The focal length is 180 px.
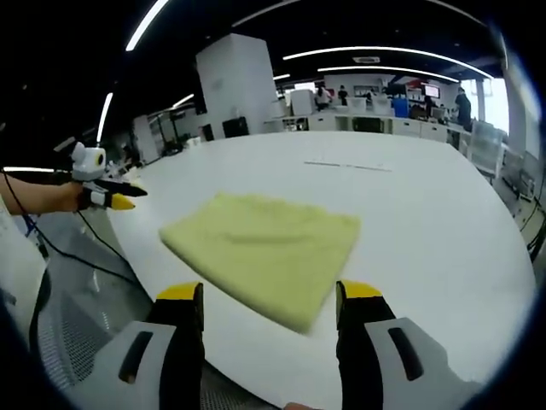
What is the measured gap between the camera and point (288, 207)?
1.205 ft

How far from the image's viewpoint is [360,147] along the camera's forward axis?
0.664 meters

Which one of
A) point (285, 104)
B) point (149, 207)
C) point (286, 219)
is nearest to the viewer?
point (286, 219)

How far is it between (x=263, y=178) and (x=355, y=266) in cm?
39.0

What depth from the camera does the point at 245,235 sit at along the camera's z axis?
0.321 meters

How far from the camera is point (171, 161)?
1.216m

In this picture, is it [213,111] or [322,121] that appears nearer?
[322,121]

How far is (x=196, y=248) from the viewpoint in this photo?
0.307 metres

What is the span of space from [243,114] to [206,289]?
122.27 inches

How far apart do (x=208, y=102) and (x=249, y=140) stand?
2.636m

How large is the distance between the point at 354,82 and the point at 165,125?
301.98 inches

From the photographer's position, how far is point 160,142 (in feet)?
18.702

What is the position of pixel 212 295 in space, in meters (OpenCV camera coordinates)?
(-0.078, 0.124, 0.217)

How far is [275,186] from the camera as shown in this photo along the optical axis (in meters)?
0.474

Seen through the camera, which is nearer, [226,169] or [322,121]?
[226,169]

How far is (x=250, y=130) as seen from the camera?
9.469 feet

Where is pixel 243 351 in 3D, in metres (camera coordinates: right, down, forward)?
(-0.028, 0.156, 0.145)
